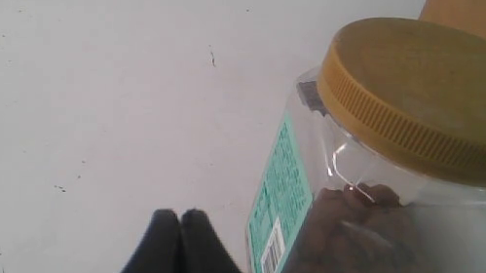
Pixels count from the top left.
Input: From the camera's point of view, which way should the gripper move to get away from the jar seen at (366, 228), right or left? Return JSON.
Output: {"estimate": "left"}
Input: Trimming the image from the bottom edge upward, which of the jar seen at (366, 228) or the lid seen at (403, 82) stays visible longer? Return JSON.
Output: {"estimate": "the lid"}
Input: Which of the lid seen at (403, 82) or the jar seen at (366, 228) would a wiper moving upward from the image's bottom border reach sooner? Return JSON.
Output: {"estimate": "the jar"}
